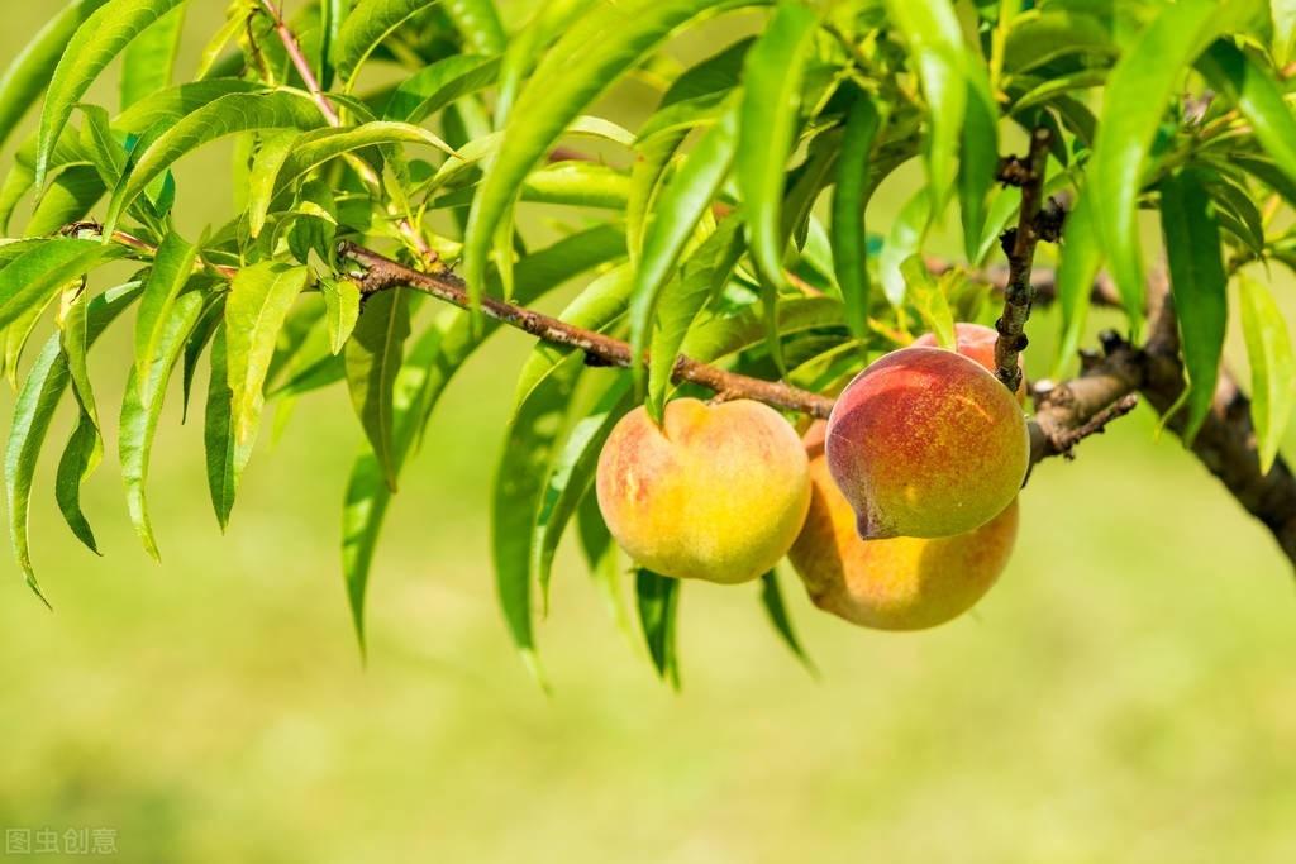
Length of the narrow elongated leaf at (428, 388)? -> About 15.9 centimetres.
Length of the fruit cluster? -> About 13.3 centimetres.
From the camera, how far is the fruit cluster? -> Roughly 68.7 centimetres.
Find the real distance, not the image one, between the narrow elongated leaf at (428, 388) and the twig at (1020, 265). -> 27.4 centimetres or so.
